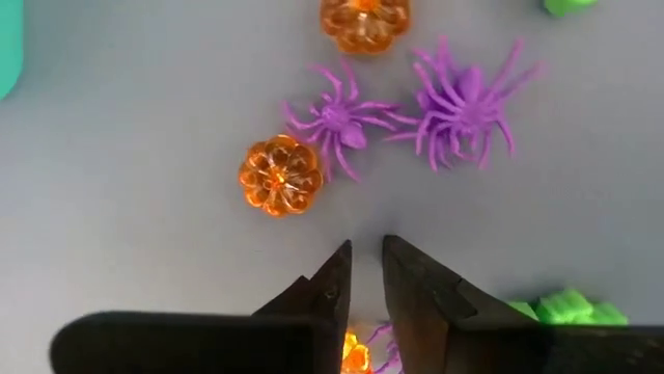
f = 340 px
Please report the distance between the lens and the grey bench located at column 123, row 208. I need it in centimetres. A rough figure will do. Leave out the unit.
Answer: 10
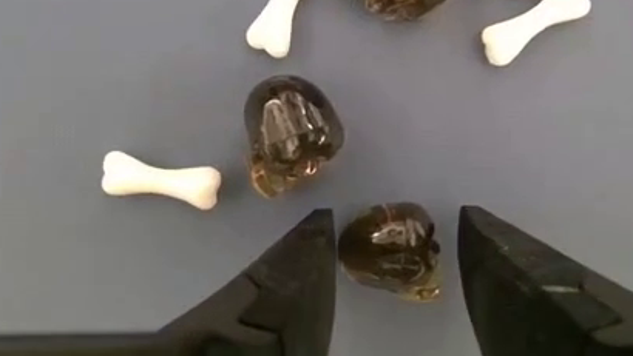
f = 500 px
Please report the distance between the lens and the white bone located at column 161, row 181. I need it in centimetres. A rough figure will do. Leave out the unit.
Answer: 11
